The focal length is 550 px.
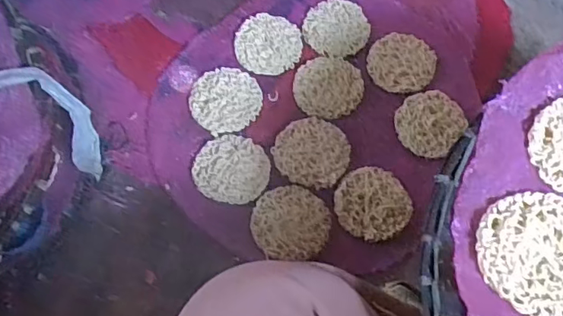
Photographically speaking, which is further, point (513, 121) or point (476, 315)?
point (513, 121)

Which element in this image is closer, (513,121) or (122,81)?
(513,121)

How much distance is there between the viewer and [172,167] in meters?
0.563

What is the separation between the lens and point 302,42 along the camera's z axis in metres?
0.616

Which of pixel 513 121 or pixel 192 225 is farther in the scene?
pixel 192 225

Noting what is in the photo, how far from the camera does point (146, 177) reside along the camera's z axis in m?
0.563

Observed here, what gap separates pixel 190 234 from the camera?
54.2 centimetres

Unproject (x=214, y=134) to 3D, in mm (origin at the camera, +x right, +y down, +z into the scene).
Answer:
(-70, -25, 575)

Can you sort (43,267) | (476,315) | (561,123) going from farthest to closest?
1. (43,267)
2. (561,123)
3. (476,315)

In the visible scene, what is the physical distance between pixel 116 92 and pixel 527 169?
15.90 inches

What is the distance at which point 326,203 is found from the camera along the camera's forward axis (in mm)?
556

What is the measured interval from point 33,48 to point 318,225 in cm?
30.7

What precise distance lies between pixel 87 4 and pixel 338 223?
0.368 m

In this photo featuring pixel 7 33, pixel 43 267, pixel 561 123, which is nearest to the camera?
pixel 561 123

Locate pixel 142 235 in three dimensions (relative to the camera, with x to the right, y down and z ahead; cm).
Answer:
(-13.9, 7.8, 55.1)

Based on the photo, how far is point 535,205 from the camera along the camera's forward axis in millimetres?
341

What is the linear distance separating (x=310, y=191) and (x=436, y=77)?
19.5 cm

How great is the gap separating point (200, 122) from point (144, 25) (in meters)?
0.143

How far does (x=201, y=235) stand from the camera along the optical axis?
0.539 meters

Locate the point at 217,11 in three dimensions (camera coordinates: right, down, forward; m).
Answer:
(-0.073, -0.167, 0.630)

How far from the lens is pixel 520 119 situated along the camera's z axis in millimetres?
370

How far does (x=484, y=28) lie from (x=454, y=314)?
1.415ft

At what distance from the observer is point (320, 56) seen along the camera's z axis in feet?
1.997
